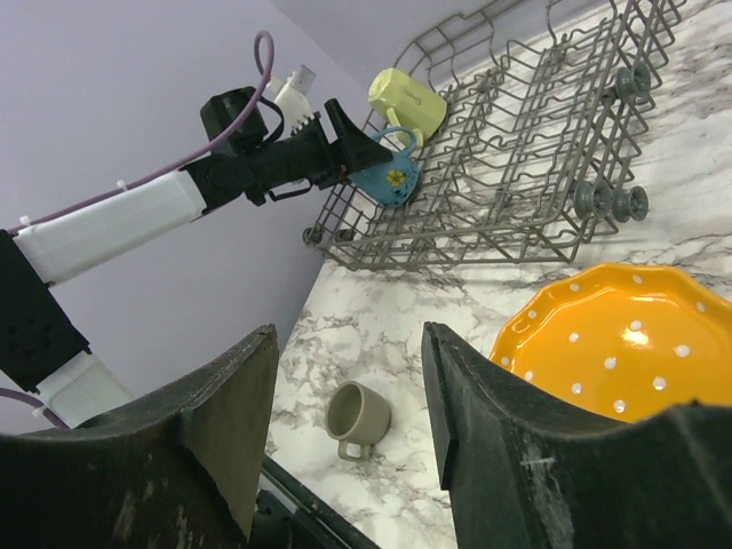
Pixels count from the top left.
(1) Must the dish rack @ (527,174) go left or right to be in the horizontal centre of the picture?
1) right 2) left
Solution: 2
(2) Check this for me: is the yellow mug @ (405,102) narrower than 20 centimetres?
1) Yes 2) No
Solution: 1
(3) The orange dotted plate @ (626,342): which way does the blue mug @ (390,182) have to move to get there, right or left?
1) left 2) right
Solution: 2
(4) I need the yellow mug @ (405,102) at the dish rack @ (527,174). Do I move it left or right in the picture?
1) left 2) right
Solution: 2
